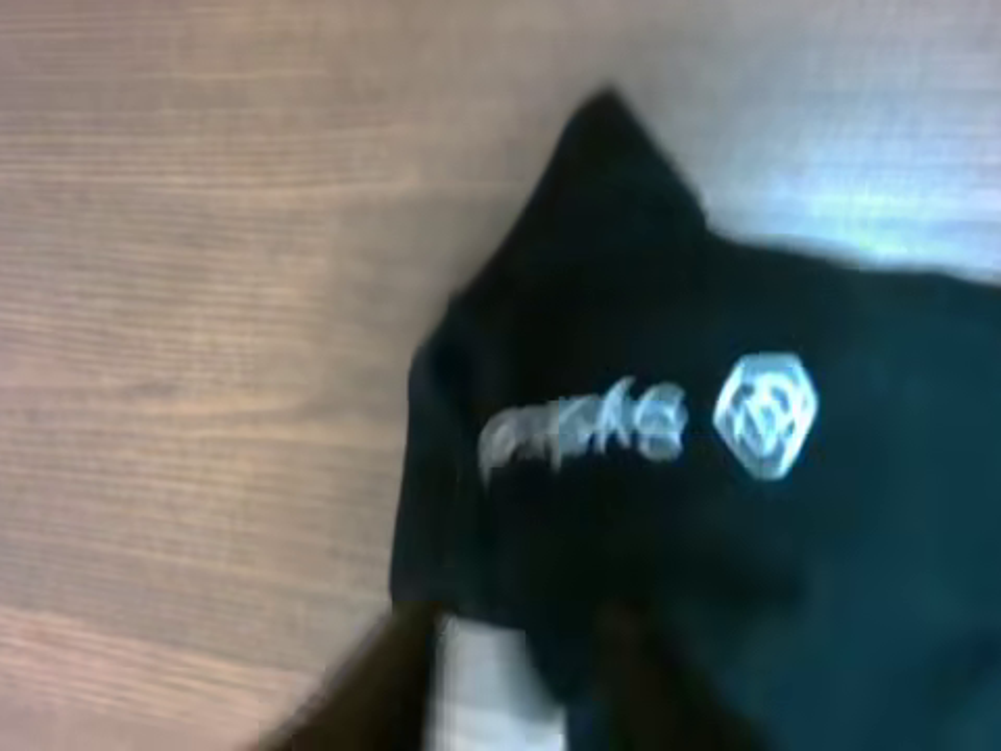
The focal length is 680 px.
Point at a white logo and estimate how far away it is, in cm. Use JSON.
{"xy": [768, 397], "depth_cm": 16.7}
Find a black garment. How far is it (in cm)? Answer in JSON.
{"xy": [922, 597], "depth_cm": 23.0}
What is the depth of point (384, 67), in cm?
25.4
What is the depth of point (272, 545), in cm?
29.1
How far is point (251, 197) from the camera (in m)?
0.27
